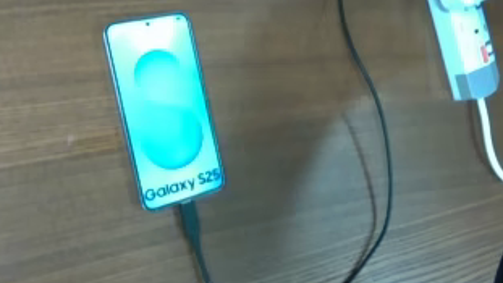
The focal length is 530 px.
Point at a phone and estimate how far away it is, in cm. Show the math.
Location: (149, 42)
Edge pixels: (144, 18), (184, 201)
Size in pixels = sqrt((184 - 144)^2 + (201 - 18)^2) = 187 px
Actual size: about 14.8 cm
Depth = focal length * actual size / size in pixels = 530 * 14.8 / 187 = 41.9 cm
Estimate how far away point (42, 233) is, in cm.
37.0
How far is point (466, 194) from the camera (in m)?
0.578
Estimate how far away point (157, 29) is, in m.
0.418
